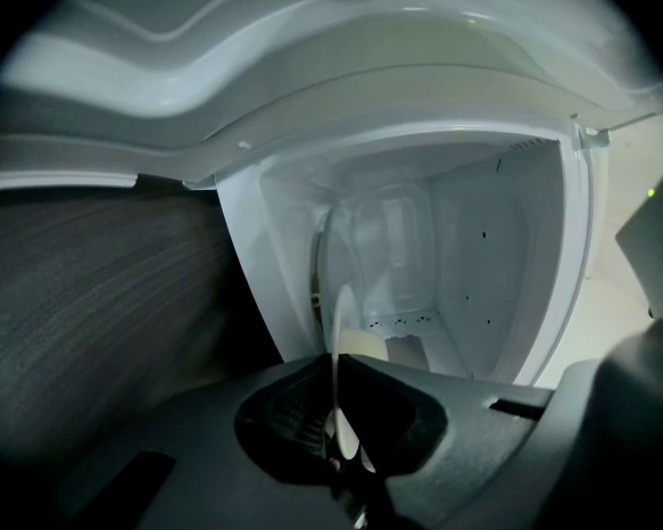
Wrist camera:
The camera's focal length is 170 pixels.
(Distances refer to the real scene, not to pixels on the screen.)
dist point 365,198 to point 348,133 = 26.4 centimeters.
point 348,133 distance to camera = 6.7 centimeters.
more distant: point 463,365 or point 190,242 = Point 463,365.
greater camera distance (point 409,317, point 232,189) = Point 409,317.
nearest pick (point 365,198, point 403,125) = Point 403,125.
